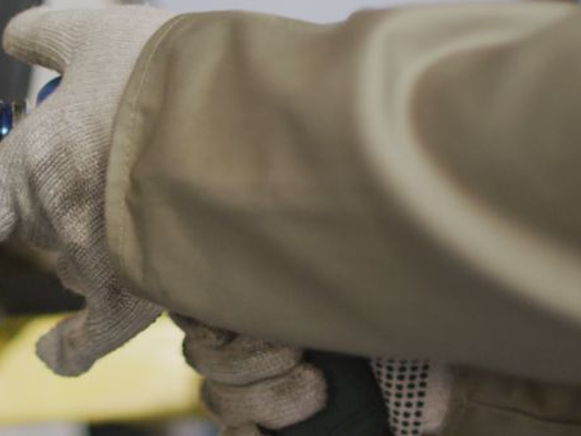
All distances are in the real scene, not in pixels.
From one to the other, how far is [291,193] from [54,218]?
0.15m

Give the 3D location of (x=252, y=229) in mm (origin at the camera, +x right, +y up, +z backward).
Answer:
(-17, -5, -481)

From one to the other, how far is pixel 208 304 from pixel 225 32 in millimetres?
133

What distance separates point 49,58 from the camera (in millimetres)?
590

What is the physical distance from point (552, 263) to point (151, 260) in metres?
0.19

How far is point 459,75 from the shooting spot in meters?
0.45

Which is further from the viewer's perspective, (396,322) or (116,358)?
(116,358)

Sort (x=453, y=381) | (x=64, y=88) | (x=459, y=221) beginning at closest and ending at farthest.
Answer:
(x=459, y=221)
(x=64, y=88)
(x=453, y=381)

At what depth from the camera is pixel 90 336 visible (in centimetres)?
61

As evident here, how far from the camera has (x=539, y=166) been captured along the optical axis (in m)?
0.43

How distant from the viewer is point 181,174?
1.62 ft

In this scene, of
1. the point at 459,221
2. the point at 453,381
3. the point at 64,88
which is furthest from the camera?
the point at 453,381

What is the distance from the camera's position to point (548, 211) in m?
0.43

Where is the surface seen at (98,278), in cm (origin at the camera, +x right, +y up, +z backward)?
(-10, -3, -57)

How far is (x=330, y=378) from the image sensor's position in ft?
2.10

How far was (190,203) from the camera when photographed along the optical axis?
494 millimetres

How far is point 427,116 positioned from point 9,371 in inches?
37.3

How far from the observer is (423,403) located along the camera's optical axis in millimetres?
679

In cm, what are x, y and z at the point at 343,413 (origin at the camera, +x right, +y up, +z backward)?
(3, -12, -65)

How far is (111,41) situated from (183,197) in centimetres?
11

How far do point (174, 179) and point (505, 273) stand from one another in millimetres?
159

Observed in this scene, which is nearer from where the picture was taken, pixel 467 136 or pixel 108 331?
pixel 467 136
